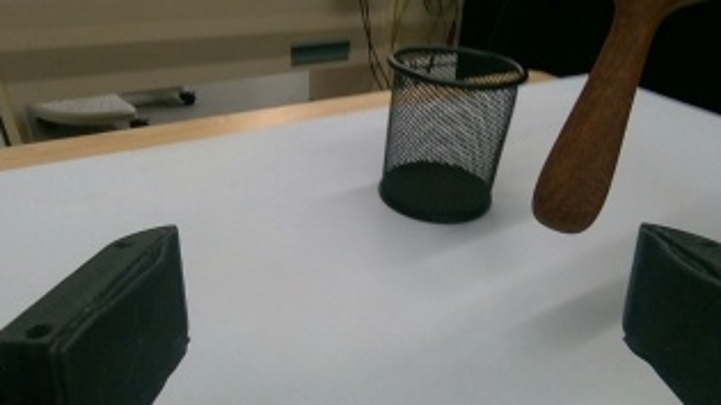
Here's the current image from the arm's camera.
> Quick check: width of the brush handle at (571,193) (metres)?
~0.022 metres
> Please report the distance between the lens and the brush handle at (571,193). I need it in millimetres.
~216 millimetres
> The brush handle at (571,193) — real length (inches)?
~3.9 inches
